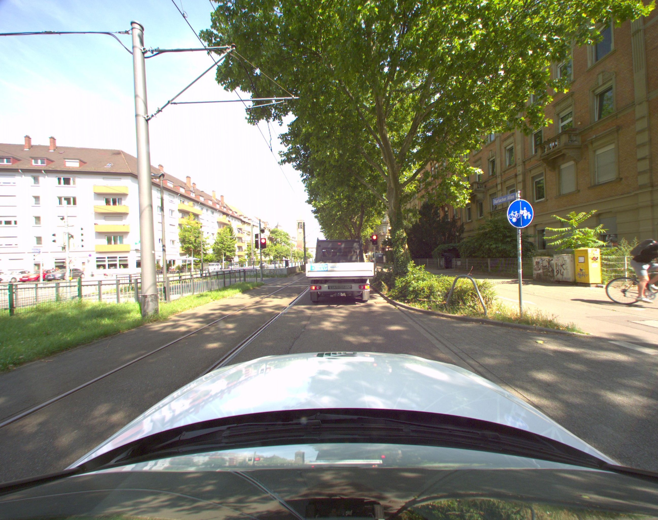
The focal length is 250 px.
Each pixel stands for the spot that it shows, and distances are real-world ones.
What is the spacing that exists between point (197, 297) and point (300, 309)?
4641mm

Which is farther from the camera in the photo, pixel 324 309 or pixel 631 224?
pixel 631 224

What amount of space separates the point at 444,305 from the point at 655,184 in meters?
14.1

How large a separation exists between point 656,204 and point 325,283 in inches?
636

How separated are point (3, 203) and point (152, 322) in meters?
51.4

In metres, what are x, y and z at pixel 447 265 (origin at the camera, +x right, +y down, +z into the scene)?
(10.66, 0.67, 23.00)

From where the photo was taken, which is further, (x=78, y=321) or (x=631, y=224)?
(x=631, y=224)

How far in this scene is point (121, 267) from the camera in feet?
123

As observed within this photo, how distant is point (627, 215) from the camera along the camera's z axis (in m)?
12.9

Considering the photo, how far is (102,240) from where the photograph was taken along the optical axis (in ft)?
121

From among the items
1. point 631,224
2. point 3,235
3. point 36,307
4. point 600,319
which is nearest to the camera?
point 600,319

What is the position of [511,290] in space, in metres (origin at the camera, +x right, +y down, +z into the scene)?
(6.69, 1.17, 9.24)

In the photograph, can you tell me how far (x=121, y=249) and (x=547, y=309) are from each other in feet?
157

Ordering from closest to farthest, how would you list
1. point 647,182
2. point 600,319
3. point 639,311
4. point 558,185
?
point 600,319 < point 639,311 < point 647,182 < point 558,185

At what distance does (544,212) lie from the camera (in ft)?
58.2

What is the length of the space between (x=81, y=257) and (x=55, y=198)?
29.5 feet

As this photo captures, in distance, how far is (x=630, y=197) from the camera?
1272 centimetres

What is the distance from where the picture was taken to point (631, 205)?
12.7 metres

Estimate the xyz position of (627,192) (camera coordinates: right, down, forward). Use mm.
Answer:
(15355, -3421, 12867)

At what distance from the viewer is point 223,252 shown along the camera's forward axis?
47.4 meters

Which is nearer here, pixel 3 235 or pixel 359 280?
pixel 359 280

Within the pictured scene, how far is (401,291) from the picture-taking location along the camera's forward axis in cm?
849

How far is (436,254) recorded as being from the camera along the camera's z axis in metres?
23.9
